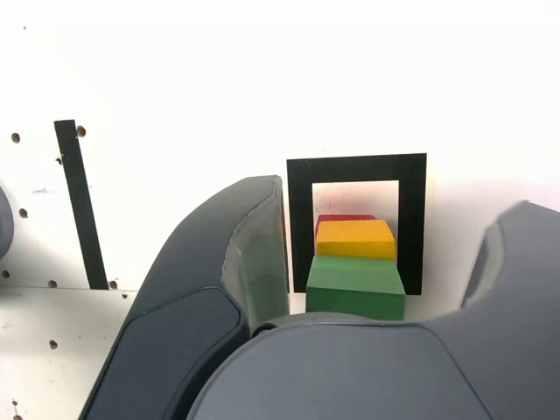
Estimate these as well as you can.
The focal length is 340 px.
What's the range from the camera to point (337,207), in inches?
10.0
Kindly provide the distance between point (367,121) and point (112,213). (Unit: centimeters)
21.8
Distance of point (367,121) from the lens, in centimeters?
23.5
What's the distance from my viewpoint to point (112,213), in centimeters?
28.8
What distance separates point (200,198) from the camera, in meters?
0.270
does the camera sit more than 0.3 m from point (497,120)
Nope
